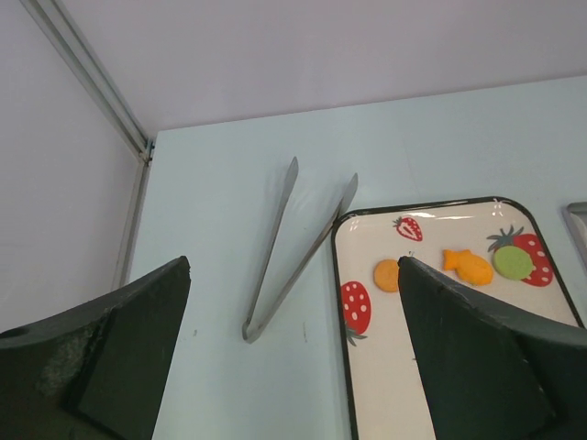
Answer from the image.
Input: With 12 o'clock as straight ahead, which is closer to the direction of the green disc for a viewer at the camera looking where it looks: 3 o'clock or 9 o'clock? Format: JSON
Output: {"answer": "3 o'clock"}
Input: If the robot clears objects from left to right in the image, which does it pick first, the green disc or the orange cookie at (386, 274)? Format: JSON
Output: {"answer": "the orange cookie"}
